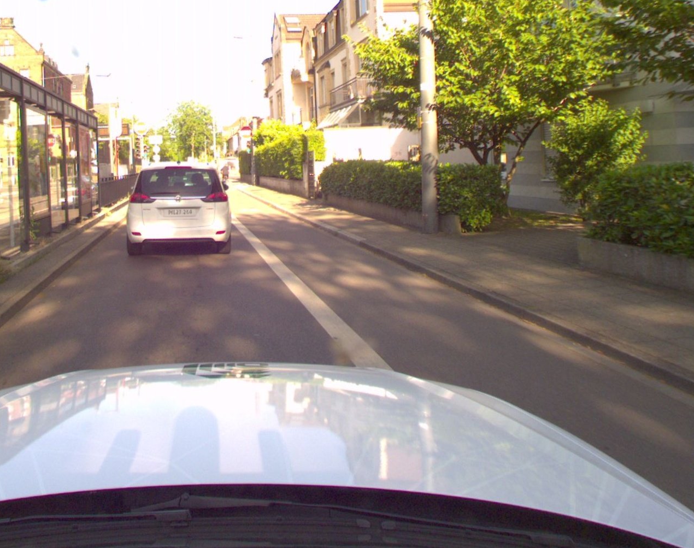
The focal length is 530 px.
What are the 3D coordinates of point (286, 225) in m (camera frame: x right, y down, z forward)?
(-1.55, -1.18, 13.51)

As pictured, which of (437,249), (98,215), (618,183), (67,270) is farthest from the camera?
(98,215)

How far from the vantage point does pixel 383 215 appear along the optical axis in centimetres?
1359

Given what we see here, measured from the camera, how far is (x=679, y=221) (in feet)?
20.6

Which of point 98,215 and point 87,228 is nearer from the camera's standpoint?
point 87,228

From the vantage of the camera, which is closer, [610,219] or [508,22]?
[610,219]

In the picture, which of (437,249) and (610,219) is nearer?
(610,219)

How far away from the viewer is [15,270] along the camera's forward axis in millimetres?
6323

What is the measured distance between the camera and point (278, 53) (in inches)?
1643

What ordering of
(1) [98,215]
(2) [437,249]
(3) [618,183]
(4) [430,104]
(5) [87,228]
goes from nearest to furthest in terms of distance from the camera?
(3) [618,183] < (2) [437,249] < (4) [430,104] < (5) [87,228] < (1) [98,215]

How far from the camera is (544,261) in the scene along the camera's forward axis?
25.7ft

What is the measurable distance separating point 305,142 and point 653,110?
1205 centimetres

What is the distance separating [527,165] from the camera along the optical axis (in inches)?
609

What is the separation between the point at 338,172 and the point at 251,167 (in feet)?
79.2

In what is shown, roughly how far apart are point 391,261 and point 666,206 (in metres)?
3.52

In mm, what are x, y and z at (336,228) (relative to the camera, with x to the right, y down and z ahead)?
(-286, -989, 12048)

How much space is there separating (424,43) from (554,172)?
3.63 meters

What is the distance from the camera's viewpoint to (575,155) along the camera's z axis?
36.3 feet

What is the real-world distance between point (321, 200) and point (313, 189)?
4.50ft

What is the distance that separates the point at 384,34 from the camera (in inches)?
394

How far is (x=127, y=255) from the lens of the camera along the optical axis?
336 inches

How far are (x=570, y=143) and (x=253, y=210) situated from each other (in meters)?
10.0

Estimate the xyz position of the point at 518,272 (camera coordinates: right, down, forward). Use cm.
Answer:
(199, -9, 730)
